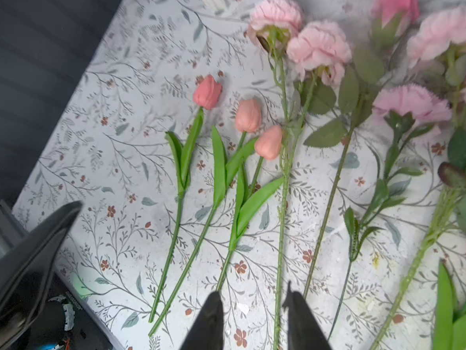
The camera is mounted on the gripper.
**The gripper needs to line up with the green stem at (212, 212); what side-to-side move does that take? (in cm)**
Left by 6.5 centimetres.

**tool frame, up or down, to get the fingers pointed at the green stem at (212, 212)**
Down.

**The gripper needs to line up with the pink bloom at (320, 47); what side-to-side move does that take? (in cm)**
Right by 7.1 centimetres.

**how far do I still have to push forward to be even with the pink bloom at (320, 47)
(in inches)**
10.6 inches.

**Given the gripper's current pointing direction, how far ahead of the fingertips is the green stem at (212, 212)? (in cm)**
23.2 centimetres.

